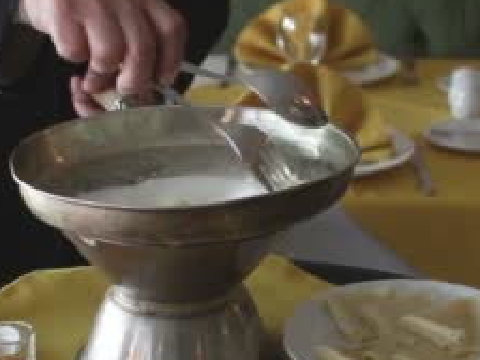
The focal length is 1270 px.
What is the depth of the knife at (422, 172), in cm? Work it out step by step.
Edge pixels: (415, 142), (432, 196)
Real size across the line of sight ≈ 7.4 cm
Size in pixels = √((432 − 415)² + (196 − 142)²) = 57 px
Depth = focal length × real size ÷ size in pixels = 1270 × 7.4 ÷ 57 = 164.9 cm
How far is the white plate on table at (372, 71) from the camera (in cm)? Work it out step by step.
Edge pixels: (352, 83), (397, 58)
Real size across the line of sight ≈ 8.7 cm
Size in pixels = √((397 − 352)² + (83 − 58)²) = 51 px
Depth = focal length × real size ÷ size in pixels = 1270 × 8.7 ÷ 51 = 216.6 cm
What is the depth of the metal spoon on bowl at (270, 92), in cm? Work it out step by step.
Edge pixels: (187, 62), (322, 126)
Real size across the line of sight ≈ 12.8 cm
Size in pixels = √((322 − 187)² + (126 − 62)²) = 149 px
Depth = focal length × real size ÷ size in pixels = 1270 × 12.8 ÷ 149 = 109.1 cm
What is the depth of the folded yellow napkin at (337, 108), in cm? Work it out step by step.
Edge pixels: (242, 94), (383, 150)
Real size across the line of sight ≈ 21.1 cm
Size in pixels = √((383 − 242)² + (150 − 94)²) = 152 px
Depth = focal length × real size ÷ size in pixels = 1270 × 21.1 ÷ 152 = 176.3 cm
